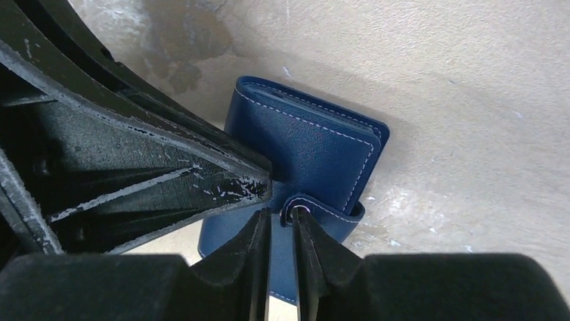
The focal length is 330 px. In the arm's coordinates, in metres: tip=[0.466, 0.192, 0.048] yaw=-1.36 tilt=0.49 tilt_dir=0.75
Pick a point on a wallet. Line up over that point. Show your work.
Wallet: pixel (321, 142)
Spot straight below the gripper: (284, 216)
Error right in the picture ≈ 0.016 m
Error up in the picture ≈ 0.036 m
Picture right, in the arm's axes = (cos(yaw), sin(yaw)) = (cos(-1.36), sin(-1.36)) = (0.209, -0.978)
Picture up, in the arm's axes = (-sin(yaw), cos(yaw)) = (0.978, 0.209)
Move = error right · picture right + error up · picture up = 0.016 · (0.209, -0.978) + 0.036 · (0.978, 0.209) = (0.039, -0.008) m
New position = tip + move = (0.466, 0.192) + (0.039, -0.008) = (0.505, 0.184) m
Distance to move = √(0.039² + (-0.008)²) = 0.040 m
Lined up before moving (within 0.02 m)? 0.040 ≥ 0.02, so no
